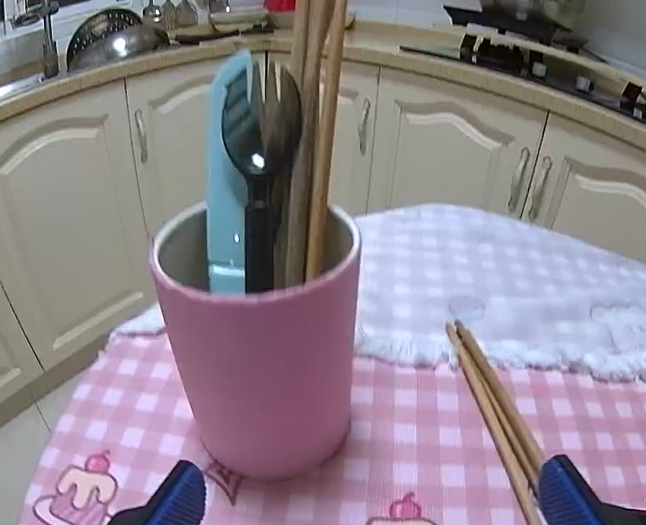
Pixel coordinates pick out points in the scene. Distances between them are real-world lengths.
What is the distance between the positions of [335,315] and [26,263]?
1.052m

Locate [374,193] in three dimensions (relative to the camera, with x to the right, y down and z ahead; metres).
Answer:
(0.131, -0.178, 1.135)

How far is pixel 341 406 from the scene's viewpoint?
0.638 ft

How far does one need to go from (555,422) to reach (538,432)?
14 mm

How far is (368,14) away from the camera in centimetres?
154.7

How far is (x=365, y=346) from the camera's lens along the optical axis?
26.7 centimetres

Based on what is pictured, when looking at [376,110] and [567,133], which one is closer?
[567,133]

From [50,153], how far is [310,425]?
0.989m

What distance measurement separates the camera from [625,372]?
0.241 meters

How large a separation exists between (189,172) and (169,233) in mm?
1100

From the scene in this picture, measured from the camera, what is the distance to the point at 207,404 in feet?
0.565

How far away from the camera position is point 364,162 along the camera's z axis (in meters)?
1.115

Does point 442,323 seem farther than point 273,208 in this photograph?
Yes

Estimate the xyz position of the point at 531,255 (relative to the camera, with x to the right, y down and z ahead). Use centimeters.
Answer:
(18.3, -1.1, 36.3)

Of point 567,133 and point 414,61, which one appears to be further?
point 414,61

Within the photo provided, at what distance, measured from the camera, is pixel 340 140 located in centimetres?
114.3

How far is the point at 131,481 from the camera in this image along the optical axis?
18.8 cm

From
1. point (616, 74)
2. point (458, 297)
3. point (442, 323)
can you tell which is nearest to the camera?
point (442, 323)

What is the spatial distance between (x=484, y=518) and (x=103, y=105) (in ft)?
3.557

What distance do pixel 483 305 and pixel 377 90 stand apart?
819 millimetres

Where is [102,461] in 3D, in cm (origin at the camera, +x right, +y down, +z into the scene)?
(-11.9, 9.8, 19.6)

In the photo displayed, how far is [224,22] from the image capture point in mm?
1493

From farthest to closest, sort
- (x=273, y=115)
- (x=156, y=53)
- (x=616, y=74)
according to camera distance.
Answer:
1. (x=156, y=53)
2. (x=616, y=74)
3. (x=273, y=115)
